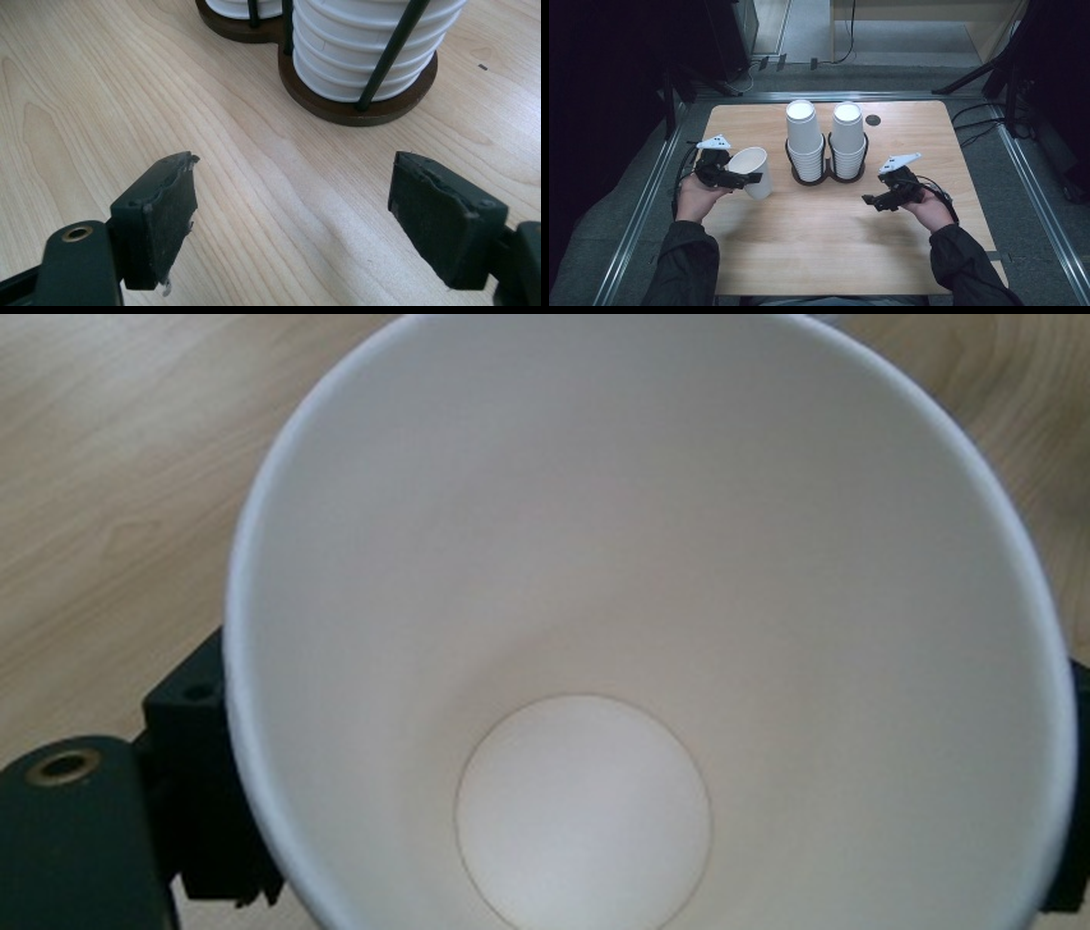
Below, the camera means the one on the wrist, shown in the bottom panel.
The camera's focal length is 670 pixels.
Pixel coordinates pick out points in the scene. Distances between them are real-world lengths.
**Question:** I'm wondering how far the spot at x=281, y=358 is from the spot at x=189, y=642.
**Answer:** About 13.2 centimeters.

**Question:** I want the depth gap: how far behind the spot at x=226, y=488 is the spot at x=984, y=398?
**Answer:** About 11.8 centimeters.

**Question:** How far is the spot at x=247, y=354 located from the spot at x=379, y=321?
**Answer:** About 6.0 centimeters.

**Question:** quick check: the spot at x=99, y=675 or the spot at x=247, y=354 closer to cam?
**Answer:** The spot at x=99, y=675.

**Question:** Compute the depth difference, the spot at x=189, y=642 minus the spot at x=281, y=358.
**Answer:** About -6.3 centimeters.

